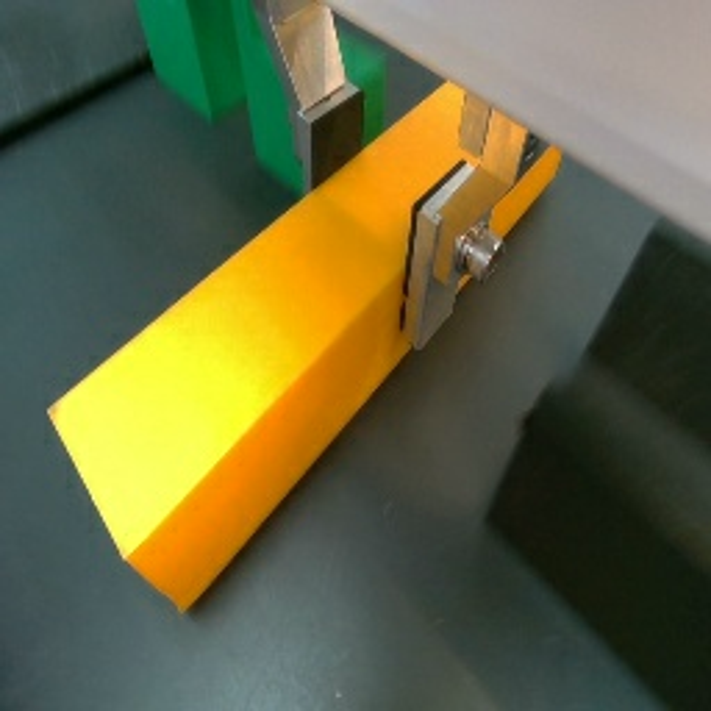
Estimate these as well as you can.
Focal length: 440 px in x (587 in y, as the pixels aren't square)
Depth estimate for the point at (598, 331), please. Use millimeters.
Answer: About 146 mm.
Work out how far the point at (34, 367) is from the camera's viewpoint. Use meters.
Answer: Roughly 0.163 m.
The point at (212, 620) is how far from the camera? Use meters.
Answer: That's 0.120 m.
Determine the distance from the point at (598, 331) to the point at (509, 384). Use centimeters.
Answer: Looks like 3.2 cm.
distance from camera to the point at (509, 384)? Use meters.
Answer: Approximately 0.154 m.
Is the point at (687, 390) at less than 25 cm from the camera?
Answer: yes
